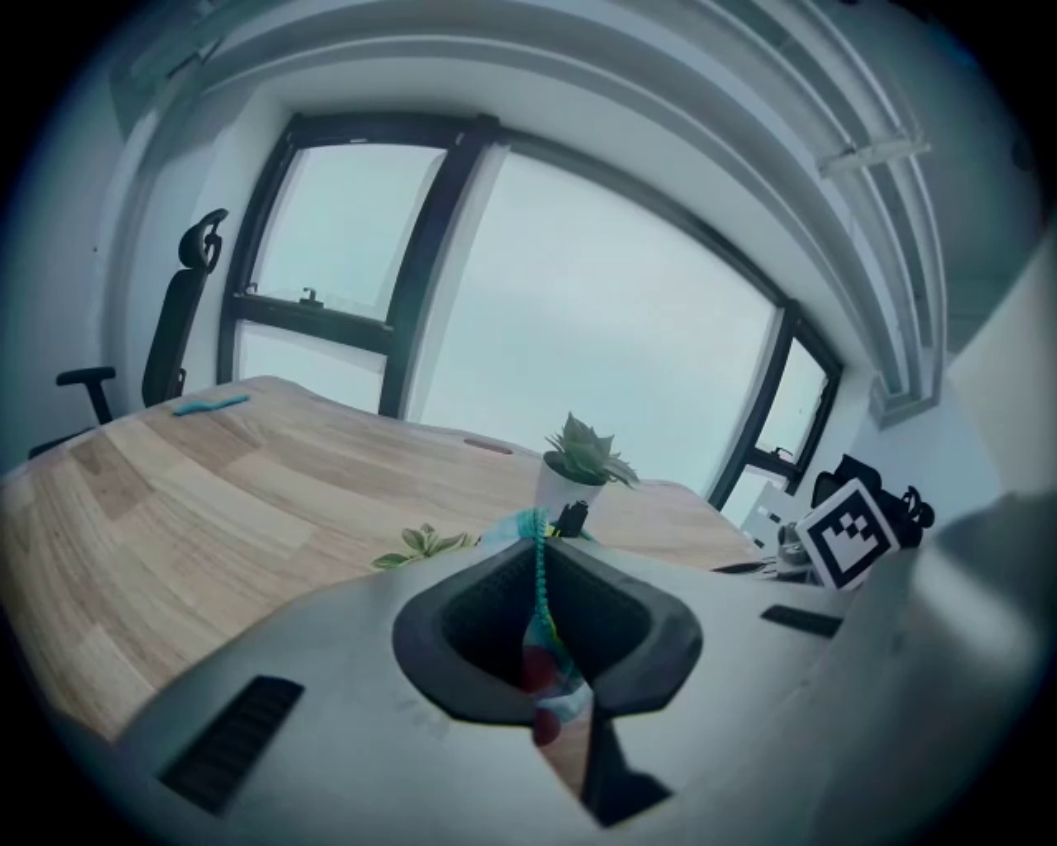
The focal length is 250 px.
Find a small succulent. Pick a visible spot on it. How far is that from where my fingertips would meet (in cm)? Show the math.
Where the fingertips would meet: pixel (550, 534), depth ≈ 11.0 cm
Small succulent: pixel (585, 460), depth ≈ 35.2 cm
Ahead = object depth - fingertip depth = 35.2 - 11.0 = 24.2 cm
Right of the fingertips ≈ 6.7 cm
Down from the fingertips ≈ 0.4 cm
Straight-line distance = √(ahead² + right² + down²) = √(24.2² + 6.7² + 0.4²) = 25.1 cm
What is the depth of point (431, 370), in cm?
89.0
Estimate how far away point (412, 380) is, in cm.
85.8
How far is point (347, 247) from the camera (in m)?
0.69
